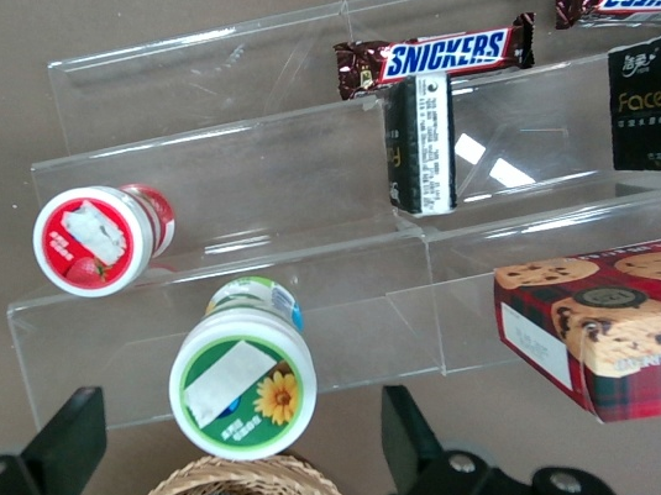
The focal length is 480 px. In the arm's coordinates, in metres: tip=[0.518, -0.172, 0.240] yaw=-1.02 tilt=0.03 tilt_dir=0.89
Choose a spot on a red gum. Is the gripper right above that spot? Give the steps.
Red gum: pixel (100, 237)
Spot straight below the gripper: (248, 369)
Gap right in the picture ≈ -0.075 m
Gap up in the picture ≈ 0.042 m
Picture right, in the arm's axes = (cos(yaw), sin(yaw)) = (cos(-1.02), sin(-1.02)) = (0.523, -0.852)
Picture up, in the arm's axes = (-sin(yaw), cos(yaw)) = (0.852, 0.523)
Move = gap right · picture right + gap up · picture up = -0.075 · (0.523, -0.852) + 0.042 · (0.852, 0.523) = (-0.003, 0.086) m
Goal = tip + move = (0.518, -0.172) + (-0.003, 0.086) = (0.515, -0.086) m
Distance to move = √((-0.003)² + 0.086²) = 0.086 m
Lined up (within 0.02 m)? 0.086 ≥ 0.02, so no
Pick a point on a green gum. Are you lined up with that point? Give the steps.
Green gum: pixel (242, 380)
Spot straight below the gripper: (248, 369)
Gap right in the picture ≈ -0.003 m
Gap up in the picture ≈ -0.004 m
Picture right, in the arm's axes = (cos(yaw), sin(yaw)) = (cos(-1.02), sin(-1.02)) = (0.523, -0.852)
Picture up, in the arm's axes = (-sin(yaw), cos(yaw)) = (0.852, 0.523)
Move = gap right · picture right + gap up · picture up = -0.003 · (0.523, -0.852) + (-0.004) · (0.852, 0.523) = (-0.005, 0.000) m
Goal = tip + move = (0.518, -0.172) + (-0.005, 0.000) = (0.513, -0.172) m
Distance to move = √((-0.005)² + 0.000²) = 0.005 m
Lined up (within 0.02 m)? 0.005 < 0.02, so yes
